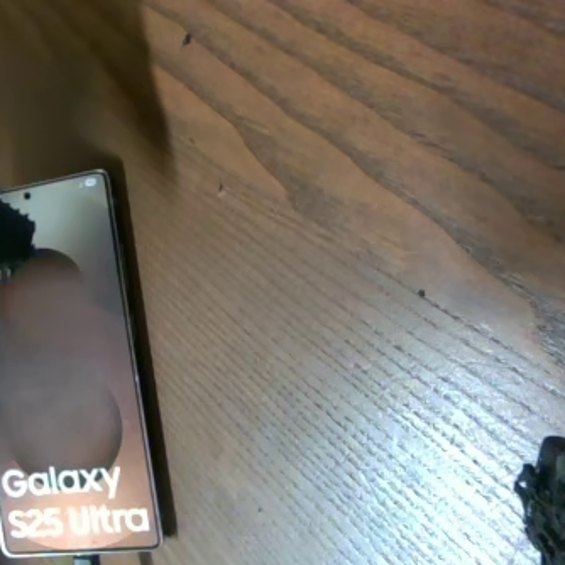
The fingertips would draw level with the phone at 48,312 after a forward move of 14.3 cm.
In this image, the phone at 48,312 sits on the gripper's left.
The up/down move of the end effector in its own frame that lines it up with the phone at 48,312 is 3.2 cm down.
